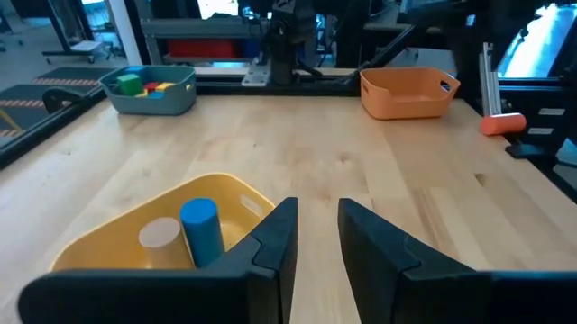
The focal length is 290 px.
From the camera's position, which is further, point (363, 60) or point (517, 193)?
point (363, 60)

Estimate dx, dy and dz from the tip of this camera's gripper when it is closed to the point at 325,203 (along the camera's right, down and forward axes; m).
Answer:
(0.029, 0.025, 0.226)

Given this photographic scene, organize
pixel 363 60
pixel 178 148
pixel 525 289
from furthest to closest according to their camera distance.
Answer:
pixel 363 60 → pixel 178 148 → pixel 525 289

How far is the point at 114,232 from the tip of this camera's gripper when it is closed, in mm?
204

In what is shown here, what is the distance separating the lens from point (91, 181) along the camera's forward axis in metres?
0.37

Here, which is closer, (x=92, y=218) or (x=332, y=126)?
(x=92, y=218)

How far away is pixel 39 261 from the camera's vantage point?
10.74 inches

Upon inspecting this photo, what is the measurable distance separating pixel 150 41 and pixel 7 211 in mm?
2320

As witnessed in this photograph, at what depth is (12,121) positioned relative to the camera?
93.12 inches

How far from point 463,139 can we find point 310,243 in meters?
0.32

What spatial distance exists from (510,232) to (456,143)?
0.18m

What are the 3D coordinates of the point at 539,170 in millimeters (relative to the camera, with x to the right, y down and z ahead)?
(331, 7, 385)

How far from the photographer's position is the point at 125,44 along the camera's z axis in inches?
89.19

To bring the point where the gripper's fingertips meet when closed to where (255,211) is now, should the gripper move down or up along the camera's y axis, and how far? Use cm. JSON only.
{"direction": "down", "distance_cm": 2.5}

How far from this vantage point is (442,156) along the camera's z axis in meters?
0.41

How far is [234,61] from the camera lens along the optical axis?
2199 millimetres

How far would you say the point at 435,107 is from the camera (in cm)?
49.1

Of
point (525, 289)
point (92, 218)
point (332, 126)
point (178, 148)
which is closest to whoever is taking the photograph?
point (525, 289)

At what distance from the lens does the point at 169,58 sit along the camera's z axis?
230.8 centimetres

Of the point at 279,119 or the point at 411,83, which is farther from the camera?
the point at 411,83

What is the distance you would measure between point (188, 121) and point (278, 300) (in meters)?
0.49

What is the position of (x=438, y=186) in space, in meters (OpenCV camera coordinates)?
(0.182, 0.027, 0.358)

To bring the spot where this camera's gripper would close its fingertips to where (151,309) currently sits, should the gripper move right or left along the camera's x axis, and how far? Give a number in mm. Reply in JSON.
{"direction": "left", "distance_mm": 27}

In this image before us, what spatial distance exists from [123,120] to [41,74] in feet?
12.71

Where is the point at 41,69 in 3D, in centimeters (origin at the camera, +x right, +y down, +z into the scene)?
(-294.4, -113.1, 341.5)

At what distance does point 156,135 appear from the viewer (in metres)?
0.47

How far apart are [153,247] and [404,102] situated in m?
0.42
